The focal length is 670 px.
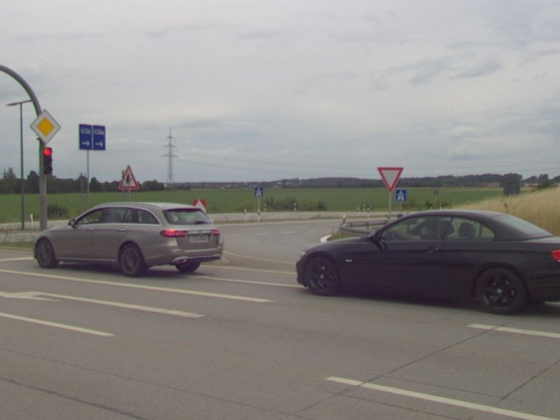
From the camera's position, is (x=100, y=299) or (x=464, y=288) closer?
(x=464, y=288)

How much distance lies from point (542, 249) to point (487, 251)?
669 mm

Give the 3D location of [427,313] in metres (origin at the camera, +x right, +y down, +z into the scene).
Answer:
(1.94, 1.34, 9.33)

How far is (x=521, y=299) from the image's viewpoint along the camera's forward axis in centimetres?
918

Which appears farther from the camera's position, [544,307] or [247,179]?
[247,179]

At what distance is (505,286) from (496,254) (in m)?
0.42

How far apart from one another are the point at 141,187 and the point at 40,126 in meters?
6.82

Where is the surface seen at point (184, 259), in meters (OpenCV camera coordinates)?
(-1.89, 0.95, 13.07)

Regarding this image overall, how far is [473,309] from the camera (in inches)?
384

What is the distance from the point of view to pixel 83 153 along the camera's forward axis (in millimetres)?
23068

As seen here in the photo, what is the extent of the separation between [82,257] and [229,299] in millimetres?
5125

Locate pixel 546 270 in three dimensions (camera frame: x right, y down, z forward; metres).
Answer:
(3.35, 0.75, 9.02)

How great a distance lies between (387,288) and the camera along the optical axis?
33.3 feet

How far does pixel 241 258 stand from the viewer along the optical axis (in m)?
19.5

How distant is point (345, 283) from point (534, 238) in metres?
2.81

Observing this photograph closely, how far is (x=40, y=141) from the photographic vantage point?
21723mm

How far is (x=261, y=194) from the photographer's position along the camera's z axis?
5655 centimetres

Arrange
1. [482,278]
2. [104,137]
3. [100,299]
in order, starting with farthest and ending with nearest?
[104,137]
[100,299]
[482,278]

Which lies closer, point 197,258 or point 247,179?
point 197,258

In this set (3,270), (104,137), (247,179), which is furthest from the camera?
(247,179)

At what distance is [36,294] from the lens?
10.6m

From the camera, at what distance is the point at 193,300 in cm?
1022

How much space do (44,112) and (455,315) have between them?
55.2 ft
